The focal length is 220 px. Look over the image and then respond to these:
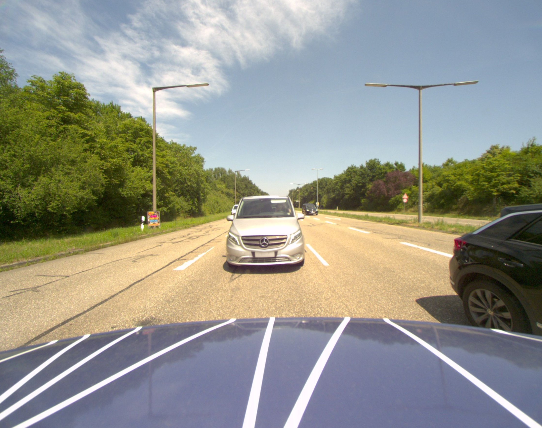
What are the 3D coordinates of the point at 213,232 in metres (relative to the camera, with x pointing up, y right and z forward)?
(-1.17, -3.74, 14.61)

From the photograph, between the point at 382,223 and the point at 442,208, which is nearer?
the point at 382,223

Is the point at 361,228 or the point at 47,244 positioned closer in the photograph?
the point at 47,244

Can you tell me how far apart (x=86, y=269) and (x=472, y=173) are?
3890 cm

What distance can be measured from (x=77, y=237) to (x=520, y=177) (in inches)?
1524

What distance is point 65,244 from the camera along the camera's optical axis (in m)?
9.21

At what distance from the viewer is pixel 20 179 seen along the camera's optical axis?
30.5 feet

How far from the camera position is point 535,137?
25.6m

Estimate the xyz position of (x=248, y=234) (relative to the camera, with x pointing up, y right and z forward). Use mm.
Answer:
(-459, -500, 5030)

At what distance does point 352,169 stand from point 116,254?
66030 millimetres

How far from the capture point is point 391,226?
1557 cm

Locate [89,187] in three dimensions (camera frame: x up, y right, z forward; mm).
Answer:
(1429, -9728, 11907)

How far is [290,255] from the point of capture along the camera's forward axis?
4.85m

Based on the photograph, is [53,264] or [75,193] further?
[75,193]

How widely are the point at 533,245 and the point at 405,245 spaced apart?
23.4 ft

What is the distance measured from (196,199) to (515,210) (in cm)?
3649

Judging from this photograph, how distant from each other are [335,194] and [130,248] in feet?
233

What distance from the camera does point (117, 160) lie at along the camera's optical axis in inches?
564

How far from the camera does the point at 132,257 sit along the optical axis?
25.3 ft

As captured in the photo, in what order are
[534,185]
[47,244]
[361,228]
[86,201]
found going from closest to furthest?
[47,244] → [86,201] → [361,228] → [534,185]

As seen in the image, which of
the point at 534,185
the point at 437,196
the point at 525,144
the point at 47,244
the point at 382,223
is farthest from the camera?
the point at 437,196

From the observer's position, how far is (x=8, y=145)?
28.9 ft

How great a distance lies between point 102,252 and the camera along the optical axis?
850cm
